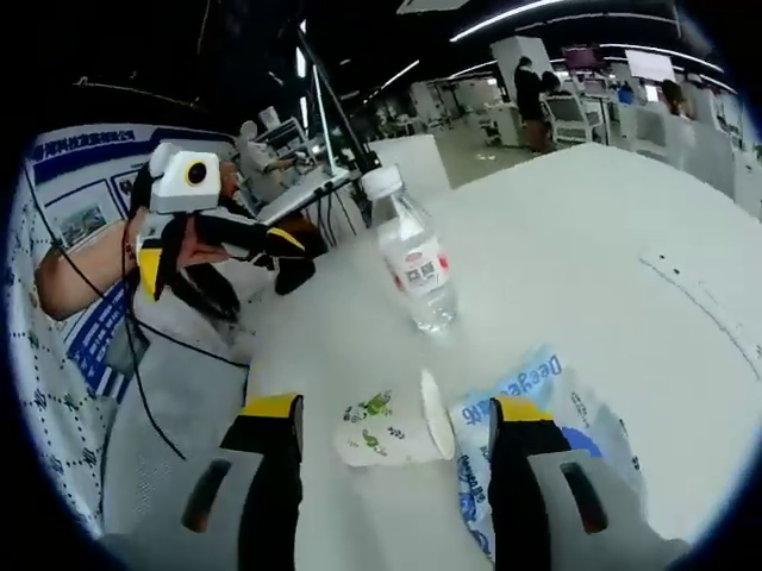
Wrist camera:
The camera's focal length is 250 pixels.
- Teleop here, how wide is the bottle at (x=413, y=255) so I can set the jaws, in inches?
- I'd say 1.9 in.
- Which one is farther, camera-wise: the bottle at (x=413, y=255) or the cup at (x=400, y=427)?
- Looks like the bottle.
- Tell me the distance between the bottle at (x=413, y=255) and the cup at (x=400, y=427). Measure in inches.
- It's about 5.2 in.
